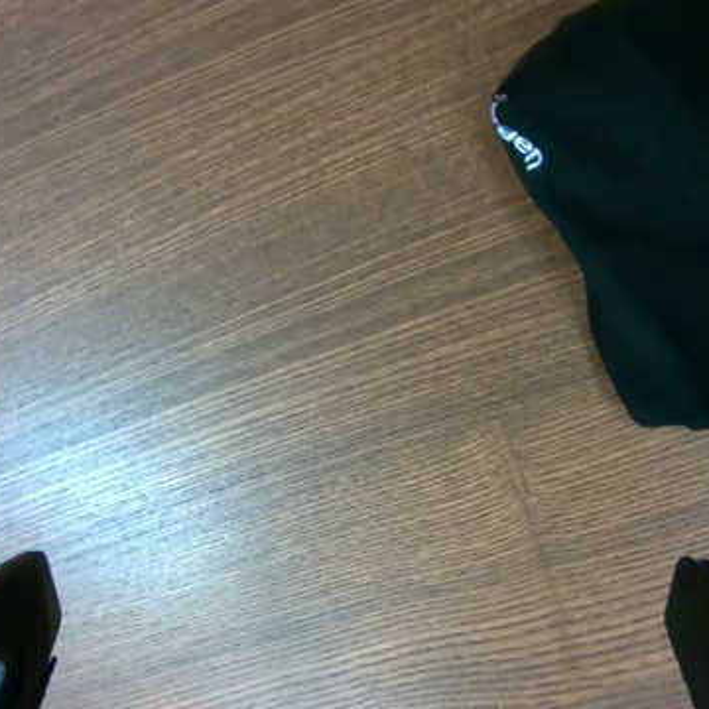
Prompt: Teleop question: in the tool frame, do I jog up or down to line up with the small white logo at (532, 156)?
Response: The gripper should go up.

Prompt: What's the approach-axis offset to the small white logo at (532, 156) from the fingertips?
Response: 14.7 cm or so.

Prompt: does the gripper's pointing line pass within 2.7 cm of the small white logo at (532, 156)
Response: nope

